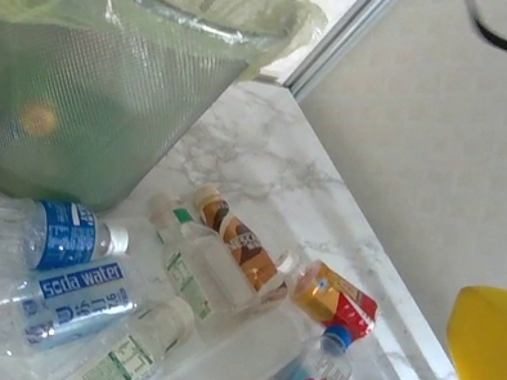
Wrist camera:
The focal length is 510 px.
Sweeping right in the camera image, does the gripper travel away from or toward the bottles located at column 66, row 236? away from
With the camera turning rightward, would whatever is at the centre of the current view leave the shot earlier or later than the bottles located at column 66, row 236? later
